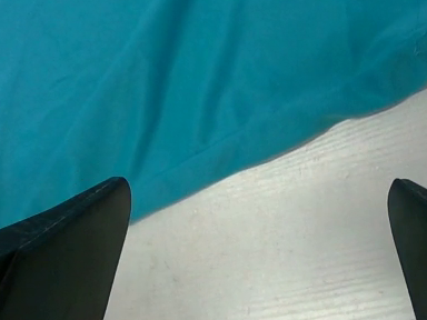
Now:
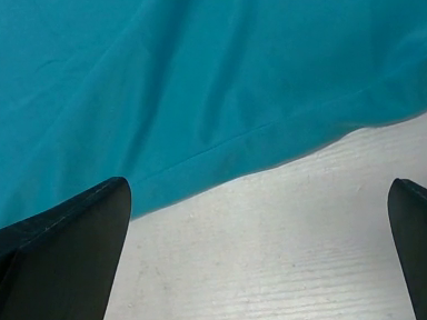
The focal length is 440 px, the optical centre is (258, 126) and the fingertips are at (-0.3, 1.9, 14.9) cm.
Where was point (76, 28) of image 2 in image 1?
[83, 47]
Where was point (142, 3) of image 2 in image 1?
[142, 20]
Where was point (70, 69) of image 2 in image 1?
[80, 84]
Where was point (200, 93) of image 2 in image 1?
[198, 97]
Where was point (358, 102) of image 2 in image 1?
[340, 96]
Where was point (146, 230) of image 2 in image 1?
[154, 227]
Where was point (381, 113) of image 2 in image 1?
[362, 104]
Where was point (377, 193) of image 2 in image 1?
[364, 180]
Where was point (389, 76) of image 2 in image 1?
[366, 69]
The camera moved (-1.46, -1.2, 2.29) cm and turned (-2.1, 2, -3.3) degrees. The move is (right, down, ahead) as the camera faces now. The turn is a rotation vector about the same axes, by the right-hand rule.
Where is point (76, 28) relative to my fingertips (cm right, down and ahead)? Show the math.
In image 1: (83, 47)
Lens distortion: small, but there's too little parallax to triangulate reliably
Estimated depth ≈ 31.3 cm
Right of the camera ≈ -13.1 cm
Down from the camera ≈ -7.0 cm
From the fingertips = (right, down, depth) − fingertips = (-13.1, -7.0, 31.3) − (-0.3, 1.9, 14.9) = (-12.8, -8.9, 16.4) cm
Between the fingers? no
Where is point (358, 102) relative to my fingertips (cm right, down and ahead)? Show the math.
In image 1: (340, 96)
Lens distortion: small
Without the rotation = (340, 96) rotated by (2.1, -2, 3.3) degrees = (326, 84)
Shift in x = 326 − 358 = -32 px
Pixels from centre = 326 − 258 = 68 px
Depth = (focal length × move right − pixels from centre × move ahead) ÷ shift = (440 × (-1.46) − 68 × 2.29) ÷ (-32) = (-642.4 − 155.72) ÷ (-32) = -798.12 ÷ (-32) = 24.9 cm
Right of the camera = (x − centre x) × depth ÷ focal length = (358 − 258) × 24.9 ÷ 440 = 5.7 cm
Down from the camera = (y − centre y) × depth ÷ focal length = (102 − 126) × 24.9 ÷ 440 = -1.4 cm
From the fingertips = (right, down, depth) − fingertips = (5.7, -1.4, 24.9) − (-0.3, 1.9, 14.9) = (6.0, -3.3, 10.0) cm
Between the fingers? no
